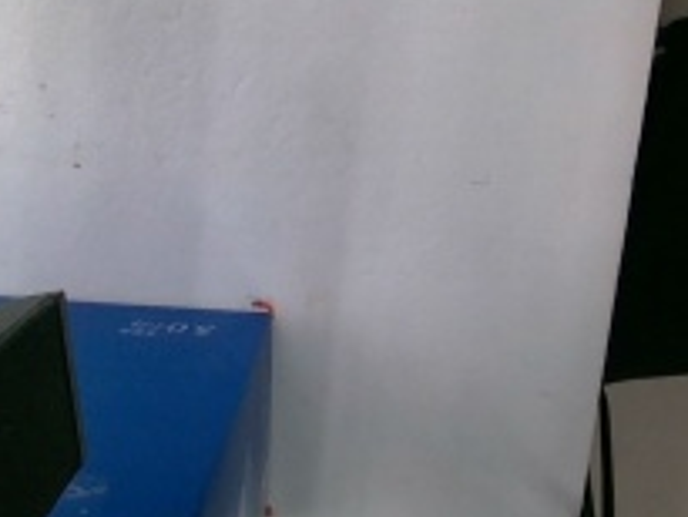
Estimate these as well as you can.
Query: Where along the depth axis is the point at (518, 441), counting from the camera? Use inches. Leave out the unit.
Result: 12.4
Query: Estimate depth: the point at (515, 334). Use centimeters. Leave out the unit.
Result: 30.6
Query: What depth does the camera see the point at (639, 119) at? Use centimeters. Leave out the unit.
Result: 28.8
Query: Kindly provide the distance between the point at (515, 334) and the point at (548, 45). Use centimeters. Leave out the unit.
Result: 11.6
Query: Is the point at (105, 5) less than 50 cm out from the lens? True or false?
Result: True.
